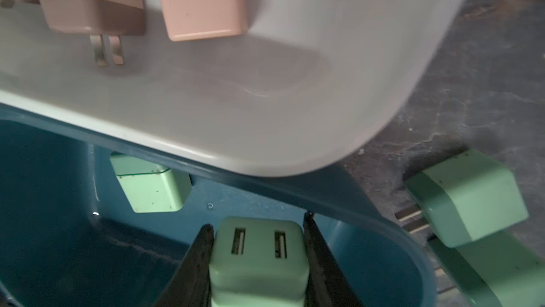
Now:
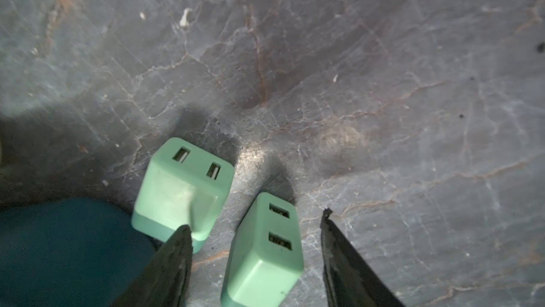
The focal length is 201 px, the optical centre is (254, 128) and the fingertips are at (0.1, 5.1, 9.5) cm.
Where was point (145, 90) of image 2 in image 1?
[484, 104]
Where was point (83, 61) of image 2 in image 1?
[461, 56]
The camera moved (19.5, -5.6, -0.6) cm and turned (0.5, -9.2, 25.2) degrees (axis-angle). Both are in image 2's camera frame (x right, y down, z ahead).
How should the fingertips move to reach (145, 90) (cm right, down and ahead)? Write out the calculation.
Match in image 1: (484, 104)
Lens distortion: small
With the camera's turn undone = (484, 104) rotated by (-0.5, 9.2, -25.2) degrees = (531, -24)
Parallax in x = 531 - 145 = 386 px
Pixels from centre = 531 - 254 = 277 px
Depth = (focal length * move right - pixels from centre * move ahead) / parallax = (201 * 19.5 - 277 * (-0.6)) / 386 = (3919.5 - (-166.2)) / 386 = 4085.7 / 386 = 10.6 cm
Right of the camera = (x - centre x) * depth / focal length = (145 - 254) * 10.6 / 201 = -5.7 cm
Down from the camera = (y - centre y) * depth / focal length = (90 - 128) * 10.6 / 201 = -2.0 cm
From the fingertips = (right, down, depth) - fingertips = (-5.7, -2.0, 10.6) - (0.1, 5.1, 9.5) = (-5.8, -7.1, 1.1) cm
Between the fingers? no
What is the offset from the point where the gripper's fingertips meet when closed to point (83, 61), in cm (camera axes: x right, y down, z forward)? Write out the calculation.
Match in image 1: (461, 56)
Lens distortion: small
With the camera's turn undone = (461, 56) rotated by (-0.5, 9.2, -25.2) degrees = (474, -59)
Parallax in x = 474 - 83 = 391 px
Pixels from centre = 474 - 254 = 220 px
Depth = (focal length * move right - pixels from centre * move ahead) / parallax = (201 * 19.5 - 220 * (-0.6)) / 391 = (3919.5 - (-132)) / 391 = 4051.5 / 391 = 10.4 cm
Right of the camera ≈ -8.9 cm
Down from the camera ≈ -3.2 cm
From the fingertips = (right, down, depth) - fingertips = (-8.9, -3.2, 10.4) - (0.1, 5.1, 9.5) = (-9.0, -8.3, 0.9) cm
Between the fingers? no
